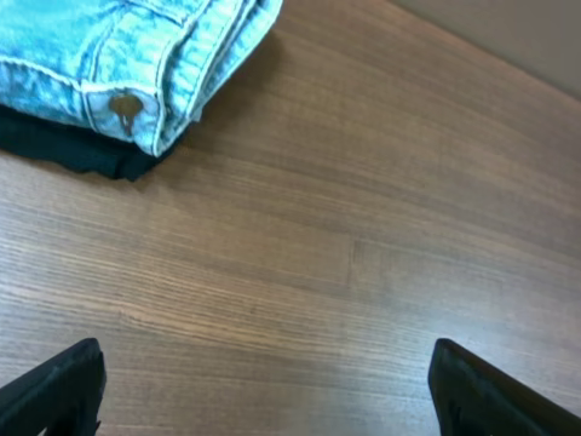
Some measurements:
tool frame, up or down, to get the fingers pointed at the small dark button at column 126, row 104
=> It's up in the gripper's frame.
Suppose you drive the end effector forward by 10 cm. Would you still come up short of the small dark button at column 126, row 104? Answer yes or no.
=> Yes
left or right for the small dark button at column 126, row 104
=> Left for the small dark button at column 126, row 104.
